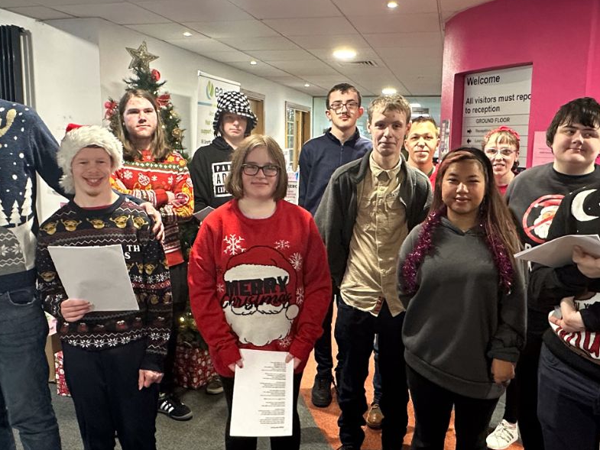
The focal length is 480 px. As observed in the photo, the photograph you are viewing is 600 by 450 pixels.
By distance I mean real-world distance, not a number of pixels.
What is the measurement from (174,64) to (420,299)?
4989 mm

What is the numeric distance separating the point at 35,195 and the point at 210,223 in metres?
0.63

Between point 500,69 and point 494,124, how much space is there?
0.43 meters

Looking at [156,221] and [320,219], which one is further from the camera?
[320,219]

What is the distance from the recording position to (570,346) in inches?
52.9

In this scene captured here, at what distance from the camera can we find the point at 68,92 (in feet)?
14.7

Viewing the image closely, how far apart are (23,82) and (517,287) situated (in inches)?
172

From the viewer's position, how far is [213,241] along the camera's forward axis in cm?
165

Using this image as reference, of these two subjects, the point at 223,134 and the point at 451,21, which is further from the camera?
the point at 451,21

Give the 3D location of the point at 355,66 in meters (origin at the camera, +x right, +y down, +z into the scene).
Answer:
(0.82, -2.33, 7.02)

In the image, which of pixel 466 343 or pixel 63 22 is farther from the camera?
pixel 63 22

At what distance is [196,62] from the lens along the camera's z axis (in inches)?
244

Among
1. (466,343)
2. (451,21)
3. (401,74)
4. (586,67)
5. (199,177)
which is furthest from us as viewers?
(401,74)

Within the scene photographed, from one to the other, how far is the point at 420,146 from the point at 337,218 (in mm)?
903

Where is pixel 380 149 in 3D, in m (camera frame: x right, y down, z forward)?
(0.33, -0.31, 1.98)

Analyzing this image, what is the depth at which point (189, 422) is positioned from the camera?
2.65 metres

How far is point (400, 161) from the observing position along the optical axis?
80.4 inches

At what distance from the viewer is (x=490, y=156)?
2.54 metres

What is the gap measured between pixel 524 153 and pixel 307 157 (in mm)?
2024

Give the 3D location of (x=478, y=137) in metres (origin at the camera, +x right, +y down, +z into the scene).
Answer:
(1.56, -0.77, 4.20)

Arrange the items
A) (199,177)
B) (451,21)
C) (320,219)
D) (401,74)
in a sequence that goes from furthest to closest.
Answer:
1. (401,74)
2. (451,21)
3. (199,177)
4. (320,219)

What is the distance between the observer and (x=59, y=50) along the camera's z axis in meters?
4.42

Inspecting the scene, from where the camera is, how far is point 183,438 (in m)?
2.49
